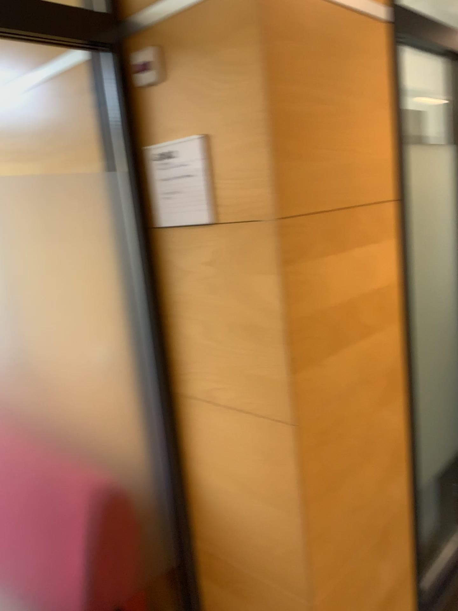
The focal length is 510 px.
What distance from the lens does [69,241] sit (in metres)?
1.33

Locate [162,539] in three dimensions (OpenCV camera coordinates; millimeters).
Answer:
(-207, 758, 1615)

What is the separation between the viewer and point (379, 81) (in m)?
1.48

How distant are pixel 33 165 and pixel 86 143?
13.0 inches

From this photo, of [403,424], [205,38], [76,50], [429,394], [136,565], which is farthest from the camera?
[429,394]

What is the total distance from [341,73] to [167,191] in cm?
55

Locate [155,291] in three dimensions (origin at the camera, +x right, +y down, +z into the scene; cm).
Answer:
(-21, -2, 149)

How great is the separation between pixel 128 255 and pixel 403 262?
0.95 m

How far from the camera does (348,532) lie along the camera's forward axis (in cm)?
148

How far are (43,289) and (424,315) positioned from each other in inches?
50.4

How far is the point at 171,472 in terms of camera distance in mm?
1610

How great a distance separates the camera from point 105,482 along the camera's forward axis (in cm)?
147

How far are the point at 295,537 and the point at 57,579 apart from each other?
0.68 metres

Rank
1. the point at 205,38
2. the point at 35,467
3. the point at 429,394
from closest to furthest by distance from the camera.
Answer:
1. the point at 205,38
2. the point at 35,467
3. the point at 429,394

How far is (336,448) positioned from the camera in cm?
141

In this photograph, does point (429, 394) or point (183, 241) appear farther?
point (429, 394)

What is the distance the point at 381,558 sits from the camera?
1651 mm

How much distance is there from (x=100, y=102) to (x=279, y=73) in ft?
1.86

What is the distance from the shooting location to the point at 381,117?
4.95 ft

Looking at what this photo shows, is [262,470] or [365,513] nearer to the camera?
[262,470]

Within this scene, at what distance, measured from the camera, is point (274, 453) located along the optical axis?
1310 millimetres

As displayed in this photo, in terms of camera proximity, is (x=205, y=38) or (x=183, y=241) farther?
(x=183, y=241)

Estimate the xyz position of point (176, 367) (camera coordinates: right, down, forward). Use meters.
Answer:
(-0.15, 0.20, 1.50)
